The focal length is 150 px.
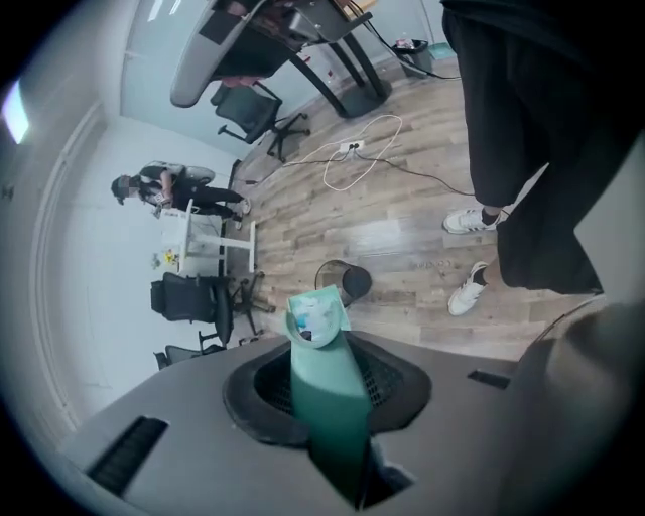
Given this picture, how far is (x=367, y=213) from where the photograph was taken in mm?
903

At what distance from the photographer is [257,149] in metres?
2.07

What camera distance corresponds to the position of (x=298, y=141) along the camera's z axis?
1422mm

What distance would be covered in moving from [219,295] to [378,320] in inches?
49.25

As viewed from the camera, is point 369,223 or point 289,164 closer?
point 369,223

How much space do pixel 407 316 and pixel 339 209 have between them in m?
0.80

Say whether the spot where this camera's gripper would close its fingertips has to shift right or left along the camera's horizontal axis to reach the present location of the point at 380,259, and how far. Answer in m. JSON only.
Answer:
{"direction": "right", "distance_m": 0.322}

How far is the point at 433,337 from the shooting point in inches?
24.47

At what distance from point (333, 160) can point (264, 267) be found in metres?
1.20

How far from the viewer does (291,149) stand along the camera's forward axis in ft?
4.83

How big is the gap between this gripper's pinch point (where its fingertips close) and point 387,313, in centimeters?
80.5

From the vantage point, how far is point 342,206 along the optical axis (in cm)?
101.7

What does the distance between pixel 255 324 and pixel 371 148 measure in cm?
201.0

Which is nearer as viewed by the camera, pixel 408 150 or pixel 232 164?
pixel 408 150

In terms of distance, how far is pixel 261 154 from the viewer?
1.93 metres

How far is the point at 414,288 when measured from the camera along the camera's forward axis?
28.04 inches

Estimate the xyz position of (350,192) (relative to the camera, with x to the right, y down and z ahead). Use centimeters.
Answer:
(18.9, -44.0, 98.9)

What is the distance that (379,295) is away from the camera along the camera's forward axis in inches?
32.28

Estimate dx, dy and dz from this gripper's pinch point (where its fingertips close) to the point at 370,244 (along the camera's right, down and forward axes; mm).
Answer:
(276, -128, 769)

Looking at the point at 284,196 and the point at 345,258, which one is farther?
the point at 284,196

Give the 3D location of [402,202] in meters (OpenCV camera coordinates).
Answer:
(0.454, -0.312, 0.779)

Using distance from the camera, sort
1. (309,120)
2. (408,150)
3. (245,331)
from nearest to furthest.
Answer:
(408,150), (309,120), (245,331)

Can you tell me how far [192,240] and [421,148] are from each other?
1859mm

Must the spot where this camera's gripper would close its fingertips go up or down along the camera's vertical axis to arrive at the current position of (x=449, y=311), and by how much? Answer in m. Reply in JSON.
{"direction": "down", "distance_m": 0.210}

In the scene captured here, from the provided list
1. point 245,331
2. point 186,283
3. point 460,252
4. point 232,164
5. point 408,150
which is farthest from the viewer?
point 232,164

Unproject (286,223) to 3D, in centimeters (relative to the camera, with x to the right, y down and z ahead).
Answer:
(-33.1, -31.1, 136.3)

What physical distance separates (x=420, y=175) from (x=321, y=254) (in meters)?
0.81
